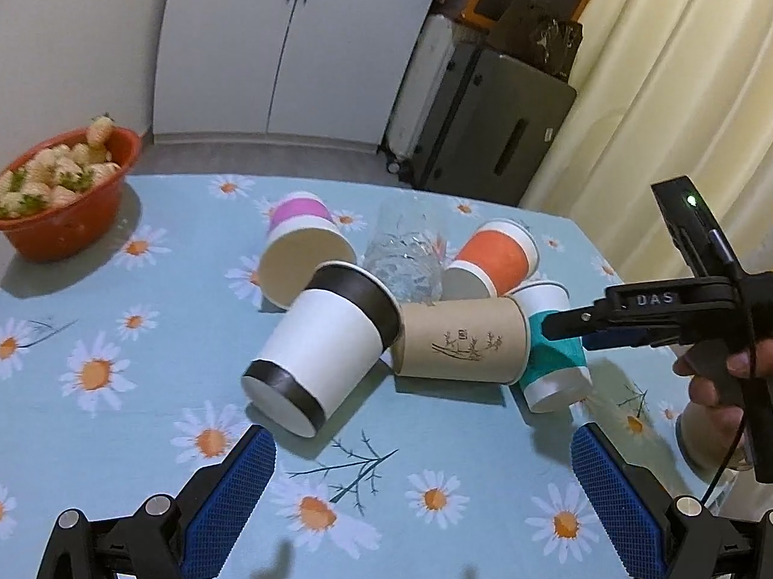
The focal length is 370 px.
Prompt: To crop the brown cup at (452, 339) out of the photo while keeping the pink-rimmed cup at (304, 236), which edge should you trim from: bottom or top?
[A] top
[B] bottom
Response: [B] bottom

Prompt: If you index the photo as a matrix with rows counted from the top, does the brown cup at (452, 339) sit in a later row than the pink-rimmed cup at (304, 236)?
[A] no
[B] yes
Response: [B] yes

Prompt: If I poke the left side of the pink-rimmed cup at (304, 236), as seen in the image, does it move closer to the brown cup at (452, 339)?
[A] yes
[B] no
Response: [A] yes

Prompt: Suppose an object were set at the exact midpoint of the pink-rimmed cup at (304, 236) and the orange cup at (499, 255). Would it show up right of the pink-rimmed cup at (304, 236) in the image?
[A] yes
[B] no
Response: [A] yes

